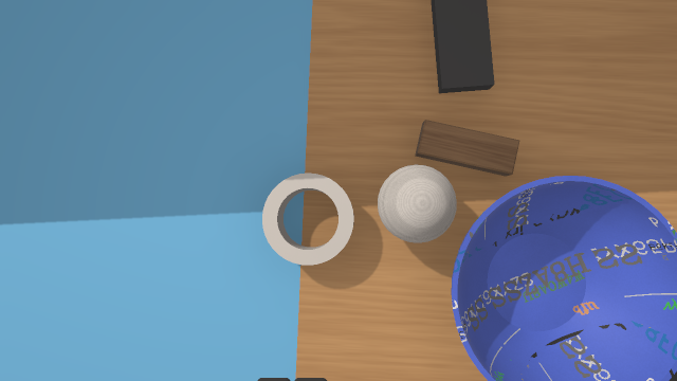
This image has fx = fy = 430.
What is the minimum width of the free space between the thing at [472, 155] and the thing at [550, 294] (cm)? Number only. 1.8
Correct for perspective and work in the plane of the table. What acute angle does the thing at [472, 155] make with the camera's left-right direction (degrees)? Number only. 13
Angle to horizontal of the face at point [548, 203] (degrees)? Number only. 55
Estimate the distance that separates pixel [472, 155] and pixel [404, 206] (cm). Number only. 5.4
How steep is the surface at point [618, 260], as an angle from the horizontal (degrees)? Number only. 51
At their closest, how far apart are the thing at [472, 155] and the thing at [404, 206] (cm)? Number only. 0.8
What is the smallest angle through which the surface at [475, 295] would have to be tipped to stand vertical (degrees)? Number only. 41
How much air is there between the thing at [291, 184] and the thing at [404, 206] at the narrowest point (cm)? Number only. 1.3
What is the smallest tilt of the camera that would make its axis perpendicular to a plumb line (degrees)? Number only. 86
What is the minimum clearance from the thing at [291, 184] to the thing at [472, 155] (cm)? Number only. 4.4
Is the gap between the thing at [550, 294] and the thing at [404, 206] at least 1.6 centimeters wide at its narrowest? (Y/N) N
